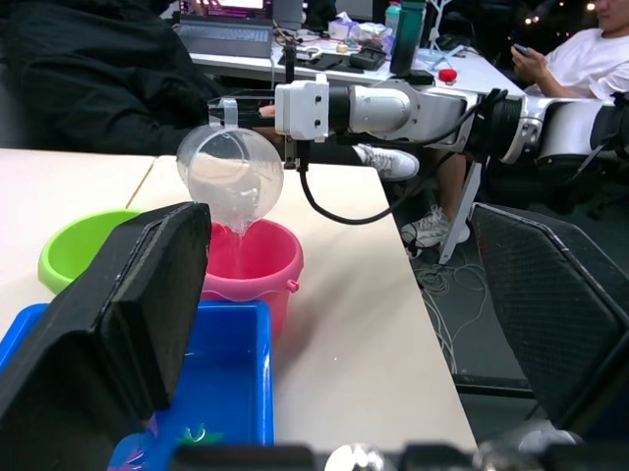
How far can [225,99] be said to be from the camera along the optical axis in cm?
36.2

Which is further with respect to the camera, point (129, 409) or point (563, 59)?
point (563, 59)

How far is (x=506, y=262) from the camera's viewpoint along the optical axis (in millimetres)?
83

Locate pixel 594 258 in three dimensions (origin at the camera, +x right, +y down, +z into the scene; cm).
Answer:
(4.8, 0.4, 6.5)

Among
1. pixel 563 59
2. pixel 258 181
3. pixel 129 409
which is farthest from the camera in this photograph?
pixel 563 59

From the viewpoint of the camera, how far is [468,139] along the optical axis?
15.30 inches

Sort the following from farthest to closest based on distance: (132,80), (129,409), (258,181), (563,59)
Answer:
(563,59) > (132,80) > (258,181) > (129,409)

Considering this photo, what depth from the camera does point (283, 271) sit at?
317 millimetres

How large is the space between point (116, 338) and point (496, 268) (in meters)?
0.079

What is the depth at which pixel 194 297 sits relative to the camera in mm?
86

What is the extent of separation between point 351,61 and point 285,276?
830 mm

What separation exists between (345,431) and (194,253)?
273mm

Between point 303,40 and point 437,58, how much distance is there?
39.0 centimetres

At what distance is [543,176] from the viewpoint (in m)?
0.372

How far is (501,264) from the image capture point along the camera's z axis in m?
0.085

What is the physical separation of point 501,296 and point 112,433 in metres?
0.081

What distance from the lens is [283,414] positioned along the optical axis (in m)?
0.312

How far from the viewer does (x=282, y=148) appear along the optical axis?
374 mm

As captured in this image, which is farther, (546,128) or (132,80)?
(132,80)

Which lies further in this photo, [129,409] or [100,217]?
[100,217]

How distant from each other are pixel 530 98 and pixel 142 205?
0.506m

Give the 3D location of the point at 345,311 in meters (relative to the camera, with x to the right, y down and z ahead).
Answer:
(0.032, 0.083, 0.417)

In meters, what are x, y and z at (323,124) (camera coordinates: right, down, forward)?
(0.007, -0.102, 0.351)
